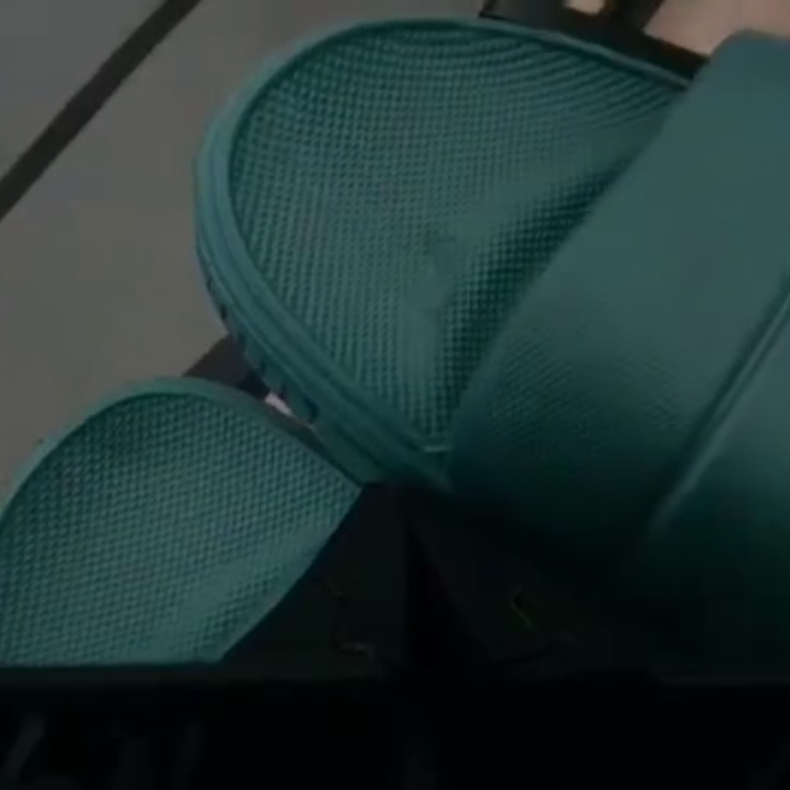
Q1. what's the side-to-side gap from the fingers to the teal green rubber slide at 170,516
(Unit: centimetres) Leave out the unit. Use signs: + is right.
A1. -4.4

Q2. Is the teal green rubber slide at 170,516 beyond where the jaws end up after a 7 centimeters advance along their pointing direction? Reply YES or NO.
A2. NO

